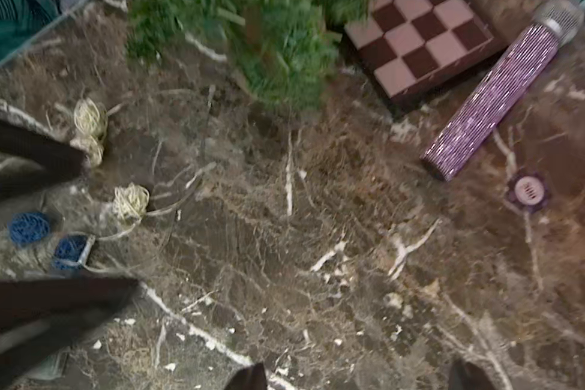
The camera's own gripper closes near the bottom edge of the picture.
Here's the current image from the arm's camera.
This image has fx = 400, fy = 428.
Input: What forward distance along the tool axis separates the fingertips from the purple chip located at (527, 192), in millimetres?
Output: 277 mm
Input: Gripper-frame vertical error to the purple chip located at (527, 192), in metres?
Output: 0.115 m down
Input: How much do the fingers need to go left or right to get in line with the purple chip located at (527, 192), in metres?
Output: 0.167 m right
